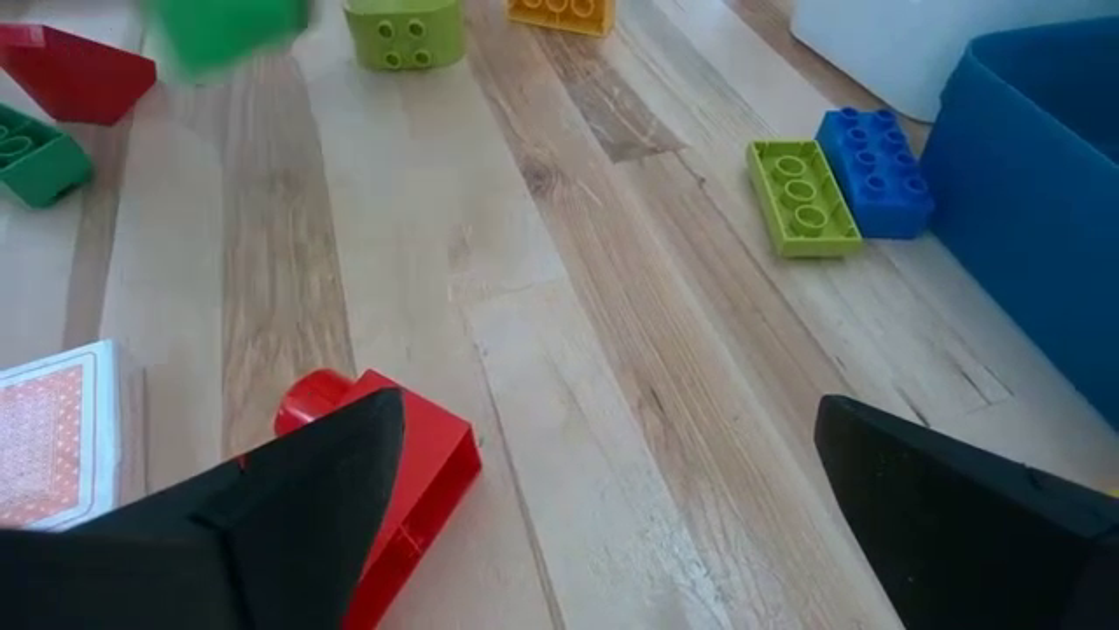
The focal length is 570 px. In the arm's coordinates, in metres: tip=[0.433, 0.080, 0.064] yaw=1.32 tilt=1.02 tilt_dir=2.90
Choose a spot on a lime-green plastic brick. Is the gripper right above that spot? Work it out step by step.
Lime-green plastic brick: at (813, 230)
Where the gripper would land: (600, 538)
Offset right in the picture ≈ 0.092 m
Offset up in the picture ≈ 0.117 m
Picture right, in the arm's axes = (cos(yaw), sin(yaw)) = (cos(1.32), sin(1.32)) = (0.248, 0.969)
Picture up, in the arm's axes = (-sin(yaw), cos(yaw)) = (-0.969, 0.248)
Move = offset right × picture right + offset up × picture up = 0.092 × (0.248, 0.969) + 0.117 × (-0.969, 0.248) = (-0.091, 0.118) m
New position = tip + move = (0.433, 0.080) + (-0.091, 0.118) = (0.342, 0.198) m
Length of the move = √((-0.091)² + 0.118²) = 0.149 m
Lined up (within 0.02 m)? 0.149 ≥ 0.02, so no
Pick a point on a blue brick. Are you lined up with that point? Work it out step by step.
Blue brick: at (861, 137)
Where the gripper would land: (600, 538)
Offset right in the picture ≈ 0.125 m
Offset up in the picture ≈ 0.169 m
Picture right, in the arm's axes = (cos(yaw), sin(yaw)) = (cos(1.32), sin(1.32)) = (0.248, 0.969)
Picture up, in the arm's axes = (-sin(yaw), cos(yaw)) = (-0.969, 0.248)
Move = offset right × picture right + offset up × picture up = 0.125 × (0.248, 0.969) + 0.169 × (-0.969, 0.248) = (-0.133, 0.163) m
New position = tip + move = (0.433, 0.080) + (-0.133, 0.163) = (0.300, 0.243) m
Length of the move = √((-0.133)² + 0.163²) = 0.210 m
Lined up (within 0.02 m)? 0.210 ≥ 0.02, so no
